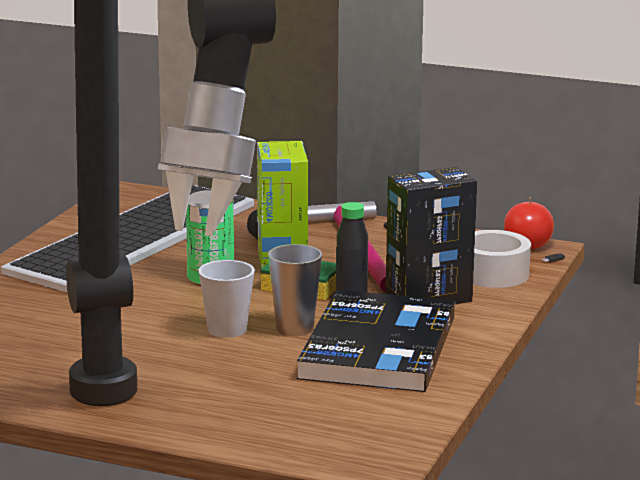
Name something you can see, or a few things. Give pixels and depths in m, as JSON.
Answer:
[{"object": "cup", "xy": [226, 296], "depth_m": 2.328}, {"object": "bottle", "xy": [352, 250], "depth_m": 2.432}]

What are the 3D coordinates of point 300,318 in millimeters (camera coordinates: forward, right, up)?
(2352, -25, -102)

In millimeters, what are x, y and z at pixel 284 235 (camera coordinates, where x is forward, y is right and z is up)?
(2547, -50, 6)

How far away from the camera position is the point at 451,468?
158.73 inches

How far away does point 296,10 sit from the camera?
370.1 cm

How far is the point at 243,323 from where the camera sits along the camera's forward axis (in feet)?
7.74

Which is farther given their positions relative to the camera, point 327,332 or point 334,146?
point 334,146

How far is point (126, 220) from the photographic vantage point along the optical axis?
8.920 feet

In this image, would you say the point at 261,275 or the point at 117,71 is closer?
the point at 117,71

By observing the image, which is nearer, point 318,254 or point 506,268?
point 318,254

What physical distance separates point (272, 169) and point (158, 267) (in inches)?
8.98

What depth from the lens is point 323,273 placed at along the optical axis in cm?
248.2

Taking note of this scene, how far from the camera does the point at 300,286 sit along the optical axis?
2.33m

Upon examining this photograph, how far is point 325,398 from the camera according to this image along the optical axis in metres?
2.19

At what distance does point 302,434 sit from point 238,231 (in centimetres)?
67.8

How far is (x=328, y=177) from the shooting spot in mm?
3801

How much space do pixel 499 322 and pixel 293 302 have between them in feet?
0.93

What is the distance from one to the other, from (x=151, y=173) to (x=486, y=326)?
3634 mm
